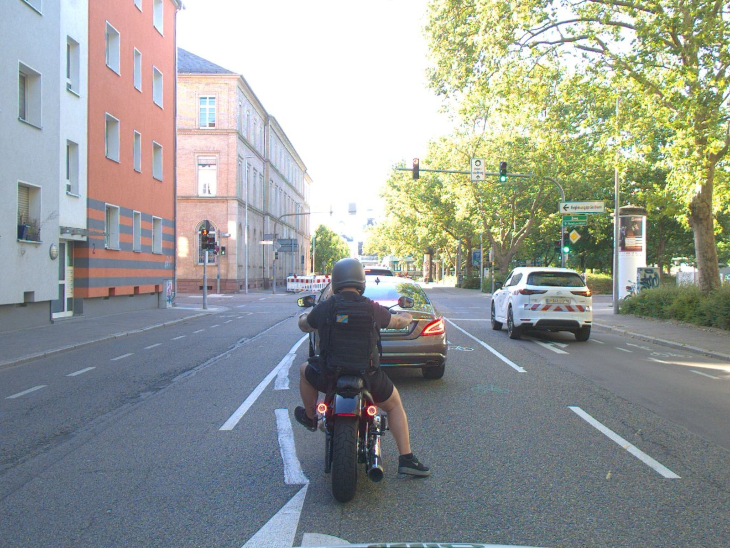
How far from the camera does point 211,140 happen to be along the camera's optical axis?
4845 cm

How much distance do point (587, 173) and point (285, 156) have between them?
32.7 meters

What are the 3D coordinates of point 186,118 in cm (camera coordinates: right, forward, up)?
(-1166, 4839, 966)

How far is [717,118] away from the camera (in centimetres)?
1994

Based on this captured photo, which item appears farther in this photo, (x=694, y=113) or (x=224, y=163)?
(x=224, y=163)

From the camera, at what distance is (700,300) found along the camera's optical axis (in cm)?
2039

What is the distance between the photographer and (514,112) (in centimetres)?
2383

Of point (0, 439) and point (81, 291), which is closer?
point (0, 439)

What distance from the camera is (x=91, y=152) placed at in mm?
22214

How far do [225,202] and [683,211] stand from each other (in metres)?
32.9

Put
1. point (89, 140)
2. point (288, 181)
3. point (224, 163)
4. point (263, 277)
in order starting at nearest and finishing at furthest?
point (89, 140)
point (224, 163)
point (263, 277)
point (288, 181)

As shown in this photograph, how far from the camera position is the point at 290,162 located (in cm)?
7658

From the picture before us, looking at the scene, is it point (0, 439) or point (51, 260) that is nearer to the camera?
point (0, 439)

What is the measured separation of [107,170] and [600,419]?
19.6m

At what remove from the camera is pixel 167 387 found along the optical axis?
1025cm

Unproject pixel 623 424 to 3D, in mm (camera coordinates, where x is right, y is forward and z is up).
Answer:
(2656, 7511, -1479)

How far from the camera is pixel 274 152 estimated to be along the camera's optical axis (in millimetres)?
64834

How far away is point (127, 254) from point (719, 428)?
851 inches

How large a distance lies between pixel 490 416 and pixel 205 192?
142 ft

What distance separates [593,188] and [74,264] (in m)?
37.0

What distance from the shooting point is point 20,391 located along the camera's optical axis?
393 inches

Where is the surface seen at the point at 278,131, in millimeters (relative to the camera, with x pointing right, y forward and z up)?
(-7625, 65388, 12046)

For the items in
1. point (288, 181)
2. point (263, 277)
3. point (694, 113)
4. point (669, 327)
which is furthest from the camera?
point (288, 181)
